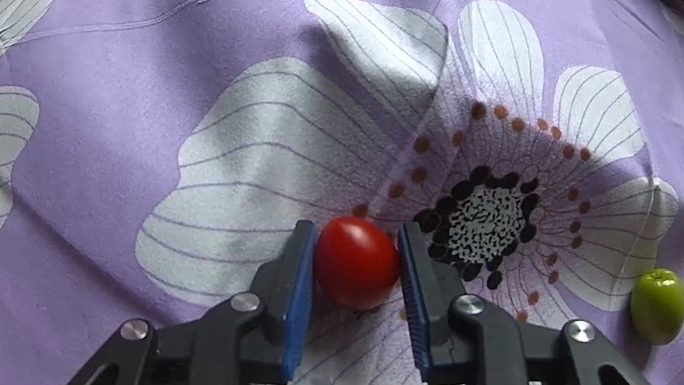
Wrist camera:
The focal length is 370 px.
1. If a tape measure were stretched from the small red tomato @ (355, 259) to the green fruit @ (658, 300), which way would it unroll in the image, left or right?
right
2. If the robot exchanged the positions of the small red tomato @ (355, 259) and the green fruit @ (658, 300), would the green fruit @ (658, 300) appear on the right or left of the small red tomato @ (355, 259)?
left
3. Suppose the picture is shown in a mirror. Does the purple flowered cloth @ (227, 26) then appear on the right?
yes
